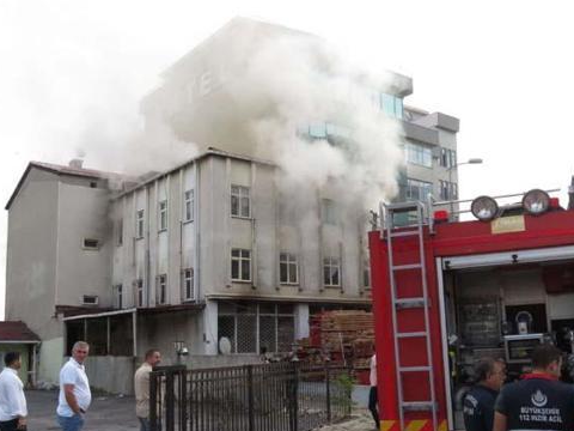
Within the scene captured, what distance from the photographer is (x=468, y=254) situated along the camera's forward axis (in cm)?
494

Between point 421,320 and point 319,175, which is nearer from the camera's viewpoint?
point 421,320

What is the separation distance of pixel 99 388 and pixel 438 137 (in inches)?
1157

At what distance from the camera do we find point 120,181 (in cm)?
3281

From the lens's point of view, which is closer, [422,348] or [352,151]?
[422,348]

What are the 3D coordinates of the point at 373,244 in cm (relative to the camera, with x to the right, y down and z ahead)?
(71, 24, 519)

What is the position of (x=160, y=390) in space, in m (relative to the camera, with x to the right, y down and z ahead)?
(-1.35, 1.88, 6.80)

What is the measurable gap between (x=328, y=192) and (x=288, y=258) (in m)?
3.34

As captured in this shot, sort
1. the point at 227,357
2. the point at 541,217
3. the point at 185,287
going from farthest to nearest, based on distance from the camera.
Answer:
the point at 185,287 > the point at 227,357 > the point at 541,217

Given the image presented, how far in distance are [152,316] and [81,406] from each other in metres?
21.6

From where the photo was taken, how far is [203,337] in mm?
24336

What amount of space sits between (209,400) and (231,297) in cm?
1728

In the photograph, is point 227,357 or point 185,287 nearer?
point 227,357

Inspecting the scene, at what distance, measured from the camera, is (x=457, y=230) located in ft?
16.4

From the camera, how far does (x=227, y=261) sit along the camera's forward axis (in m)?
25.3

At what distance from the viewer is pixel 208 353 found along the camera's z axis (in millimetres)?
24093

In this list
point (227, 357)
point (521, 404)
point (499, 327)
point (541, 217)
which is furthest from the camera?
point (227, 357)

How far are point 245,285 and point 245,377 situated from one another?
17.0 meters

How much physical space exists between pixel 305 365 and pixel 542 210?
7.69 m

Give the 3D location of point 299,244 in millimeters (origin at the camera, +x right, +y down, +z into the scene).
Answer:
(547, 1277, 27656)

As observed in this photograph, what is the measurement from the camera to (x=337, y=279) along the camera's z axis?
93.3ft

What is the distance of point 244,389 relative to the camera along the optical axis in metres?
8.52

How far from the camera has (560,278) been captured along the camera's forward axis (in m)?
5.48
